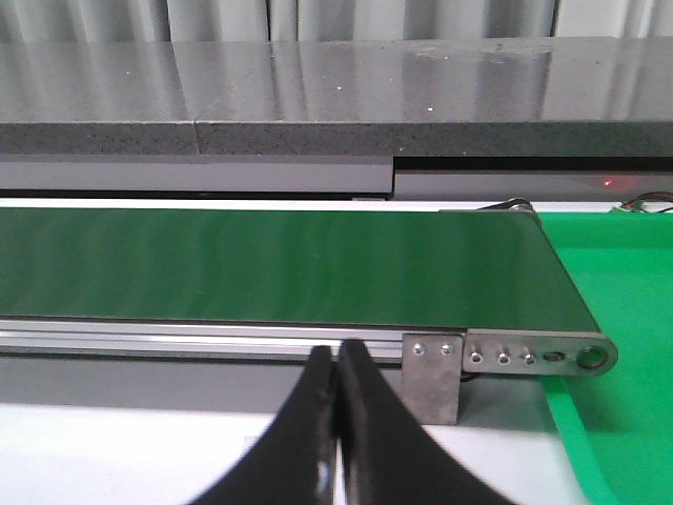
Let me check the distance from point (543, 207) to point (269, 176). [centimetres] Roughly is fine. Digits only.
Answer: 31
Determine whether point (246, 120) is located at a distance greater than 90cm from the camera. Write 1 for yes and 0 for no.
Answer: 0
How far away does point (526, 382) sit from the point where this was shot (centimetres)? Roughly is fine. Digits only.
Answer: 34
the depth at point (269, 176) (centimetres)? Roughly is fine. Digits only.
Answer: 60
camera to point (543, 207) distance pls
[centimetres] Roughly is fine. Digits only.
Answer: 56
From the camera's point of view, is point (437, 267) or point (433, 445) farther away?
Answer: point (437, 267)
